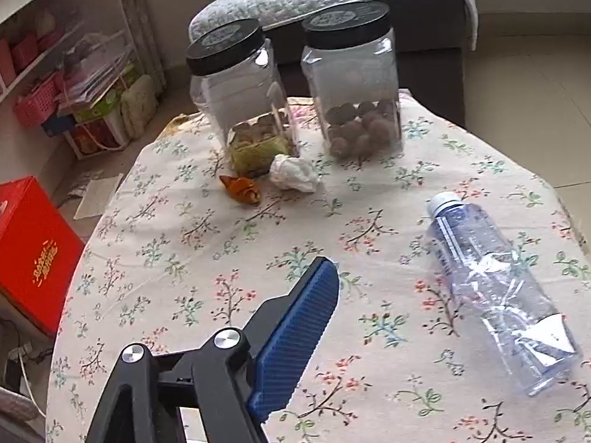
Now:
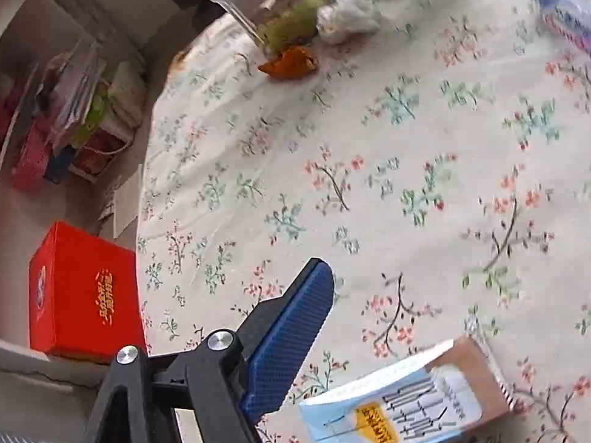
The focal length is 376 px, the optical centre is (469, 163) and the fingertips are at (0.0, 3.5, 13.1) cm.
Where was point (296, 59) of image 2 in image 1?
[245, 187]
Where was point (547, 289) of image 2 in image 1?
out of view
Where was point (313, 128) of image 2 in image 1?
[234, 250]
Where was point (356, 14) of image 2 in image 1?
[297, 175]
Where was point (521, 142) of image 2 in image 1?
[366, 338]
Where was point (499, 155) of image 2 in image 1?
[346, 340]
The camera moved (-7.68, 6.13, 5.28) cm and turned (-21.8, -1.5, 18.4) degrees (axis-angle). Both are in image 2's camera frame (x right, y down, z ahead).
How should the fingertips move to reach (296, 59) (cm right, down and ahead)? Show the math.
Same point in image 1: (245, 187)
Lens distortion: too large to triangulate
Estimated depth ≈ 30.4 cm
Right of the camera ≈ -15.7 cm
Down from the camera ≈ -9.4 cm
From the fingertips = (right, down, depth) − fingertips = (-15.7, -9.4, 30.4) − (0.0, 3.5, 13.1) = (-15.7, -12.9, 17.3) cm
Would closing now pinch that exact spot? no
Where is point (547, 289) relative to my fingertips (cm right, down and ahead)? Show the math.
Same point in image 1: out of view, so can't triangulate
Estimated depth ≈ 20.5 cm
Right of the camera ≈ 4.5 cm
Down from the camera ≈ 7.3 cm
From the fingertips = (right, down, depth) − fingertips = (4.5, 7.3, 20.5) − (0.0, 3.5, 13.1) = (4.5, 3.8, 7.4) cm
Would closing now pinch that exact spot? no
